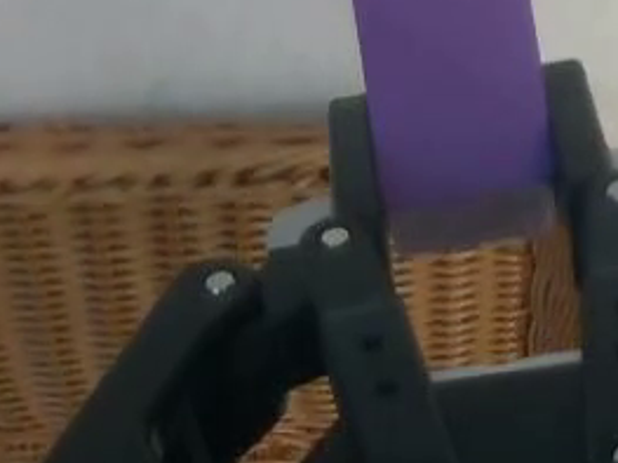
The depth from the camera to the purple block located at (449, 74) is 20 cm.
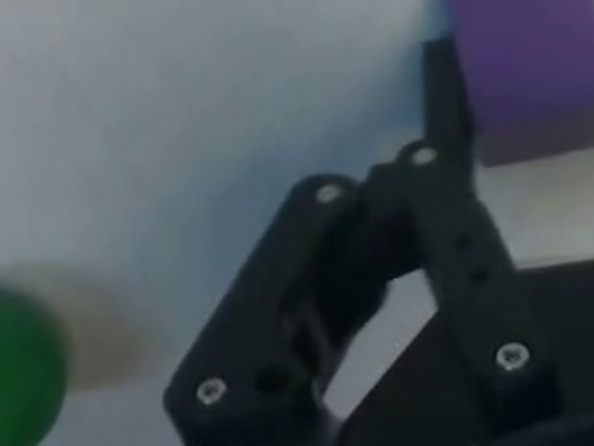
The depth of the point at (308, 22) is 25 cm.
